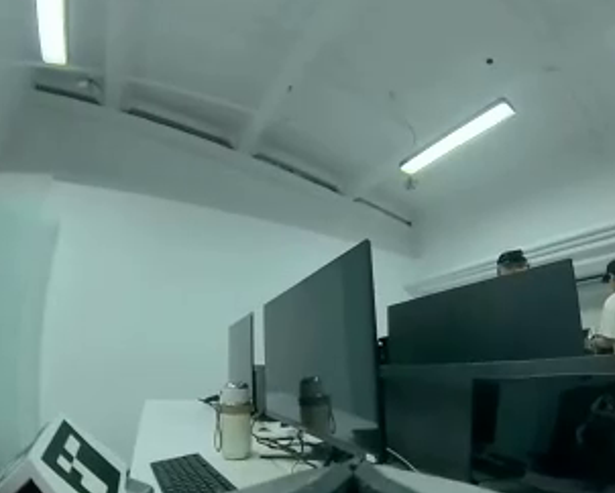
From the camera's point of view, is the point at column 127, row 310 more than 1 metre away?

yes

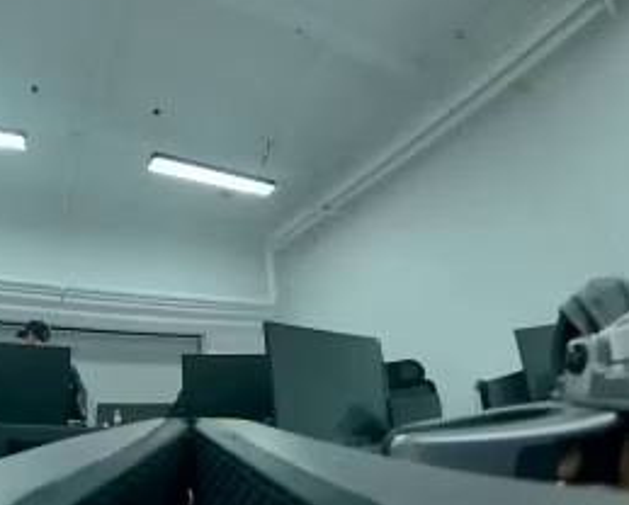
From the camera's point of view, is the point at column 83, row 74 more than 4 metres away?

no

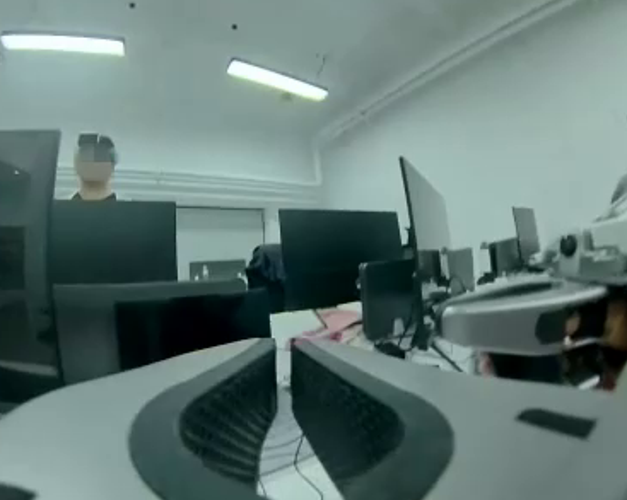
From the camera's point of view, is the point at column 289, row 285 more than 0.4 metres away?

yes

